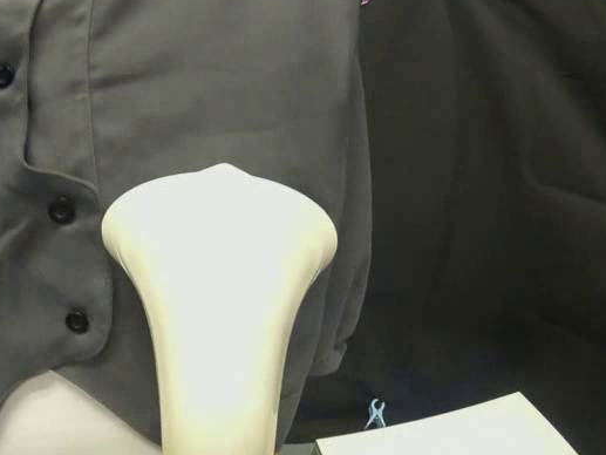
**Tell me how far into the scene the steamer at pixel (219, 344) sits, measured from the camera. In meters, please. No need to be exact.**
Roughly 0.12m.

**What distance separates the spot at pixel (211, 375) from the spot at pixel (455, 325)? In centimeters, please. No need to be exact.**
Roughly 111cm.

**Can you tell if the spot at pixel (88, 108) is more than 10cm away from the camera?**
Yes.

